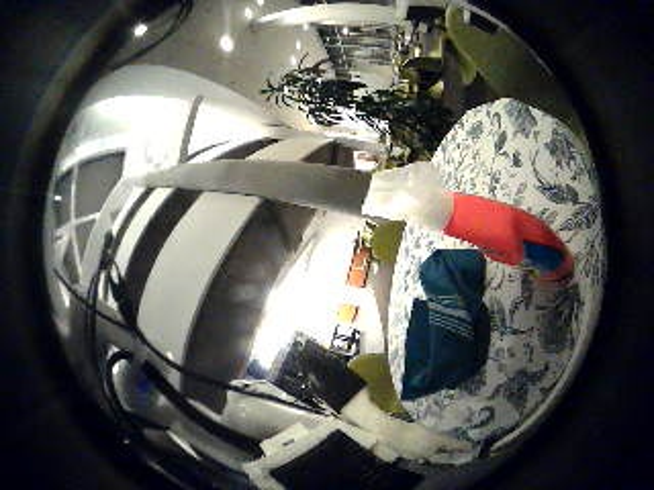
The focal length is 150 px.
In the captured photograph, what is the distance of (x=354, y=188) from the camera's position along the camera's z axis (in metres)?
1.882

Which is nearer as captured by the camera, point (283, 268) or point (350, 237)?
point (283, 268)

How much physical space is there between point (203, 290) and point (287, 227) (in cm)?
205.3

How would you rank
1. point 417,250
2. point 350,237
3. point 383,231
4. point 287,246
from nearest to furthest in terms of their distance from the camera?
point 417,250 < point 383,231 < point 287,246 < point 350,237

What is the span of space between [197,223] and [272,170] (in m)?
1.493

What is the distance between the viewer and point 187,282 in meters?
1.551

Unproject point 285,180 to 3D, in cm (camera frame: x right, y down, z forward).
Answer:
(-55.9, -86.5, 206.8)

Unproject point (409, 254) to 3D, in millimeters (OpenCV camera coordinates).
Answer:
(402, 59, 677)

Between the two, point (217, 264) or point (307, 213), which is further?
point (307, 213)

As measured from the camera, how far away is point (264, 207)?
7.639 feet

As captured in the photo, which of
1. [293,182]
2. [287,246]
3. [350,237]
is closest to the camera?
[293,182]

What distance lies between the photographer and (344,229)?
259.93 inches

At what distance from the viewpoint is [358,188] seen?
73.72 inches

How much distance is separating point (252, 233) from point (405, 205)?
2.424 meters

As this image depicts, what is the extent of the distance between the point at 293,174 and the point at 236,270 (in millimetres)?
1601

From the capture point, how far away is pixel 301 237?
4.141 meters

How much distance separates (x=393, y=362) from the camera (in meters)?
0.473

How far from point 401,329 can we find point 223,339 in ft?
8.944

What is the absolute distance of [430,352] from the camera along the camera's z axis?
0.672 ft

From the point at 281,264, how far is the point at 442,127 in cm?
364.5

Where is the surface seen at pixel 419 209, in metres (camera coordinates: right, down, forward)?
(0.064, -0.022, 0.093)

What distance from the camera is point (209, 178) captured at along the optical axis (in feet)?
7.771
